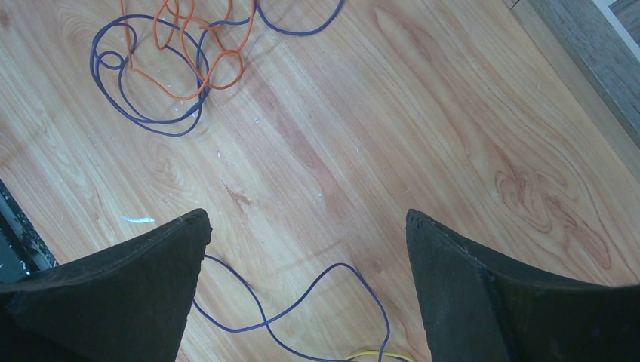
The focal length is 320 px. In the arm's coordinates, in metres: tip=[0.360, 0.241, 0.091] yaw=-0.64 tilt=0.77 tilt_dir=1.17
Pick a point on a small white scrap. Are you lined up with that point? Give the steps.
Small white scrap: at (145, 220)
Spot straight below the gripper: (334, 190)
Gap right in the image ≈ -0.163 m
Gap up in the image ≈ -0.032 m
Image right, in the arm's axes = (cos(yaw), sin(yaw)) = (cos(-0.64), sin(-0.64)) = (0.802, -0.597)
Image up, in the arm's axes = (-sin(yaw), cos(yaw)) = (0.597, 0.802)
Move = gap right · image right + gap up · image up = -0.163 · (0.802, -0.597) + (-0.032) · (0.597, 0.802) = (-0.150, 0.072) m
New position = tip + move = (0.360, 0.241) + (-0.150, 0.072) = (0.210, 0.313) m
Length of the move = √((-0.150)² + 0.072²) = 0.166 m
Lined up (within 0.02 m)? 0.166 ≥ 0.02, so no
